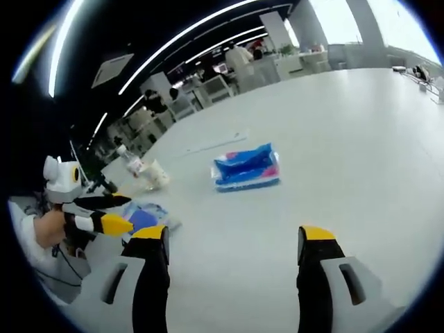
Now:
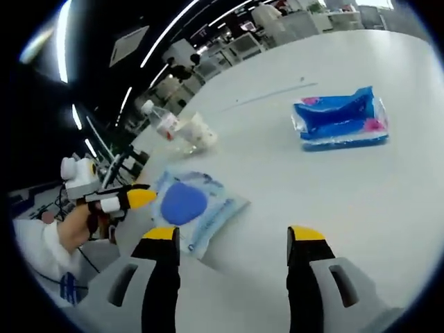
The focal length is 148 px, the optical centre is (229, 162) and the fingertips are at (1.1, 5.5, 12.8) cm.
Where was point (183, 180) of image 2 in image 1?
[143, 209]
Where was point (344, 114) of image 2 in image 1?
[249, 166]
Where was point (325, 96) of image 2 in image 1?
[241, 151]
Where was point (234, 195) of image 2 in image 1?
[172, 218]
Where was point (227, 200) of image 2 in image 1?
[168, 221]
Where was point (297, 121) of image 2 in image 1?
[214, 172]
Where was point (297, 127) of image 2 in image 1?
[214, 176]
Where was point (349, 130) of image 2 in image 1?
[252, 176]
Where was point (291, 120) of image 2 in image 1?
[211, 171]
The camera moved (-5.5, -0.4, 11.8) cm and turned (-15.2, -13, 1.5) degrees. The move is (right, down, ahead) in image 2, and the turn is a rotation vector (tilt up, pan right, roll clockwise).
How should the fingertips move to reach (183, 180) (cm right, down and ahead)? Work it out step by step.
In image 1: (143, 209)
Lens distortion: too large to triangulate
Estimated depth ≈ 27.5 cm
Right of the camera ≈ -9.0 cm
Down from the camera ≈ 3.6 cm
From the fingertips = (right, down, depth) - fingertips = (-9.0, 3.6, 27.5) - (1.1, 5.5, 12.8) = (-10.1, -1.9, 14.7) cm
If I closed now, would that point be between the fingertips? no
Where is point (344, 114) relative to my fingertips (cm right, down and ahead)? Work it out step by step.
In image 1: (249, 166)
Lens distortion: too large to triangulate
Estimated depth ≈ 14.7 cm
Right of the camera ≈ 15.5 cm
Down from the camera ≈ -6.4 cm
From the fingertips = (right, down, depth) - fingertips = (15.5, -6.4, 14.7) - (1.1, 5.5, 12.8) = (14.4, -11.9, 1.9) cm
If I closed now, would that point be between the fingertips? no
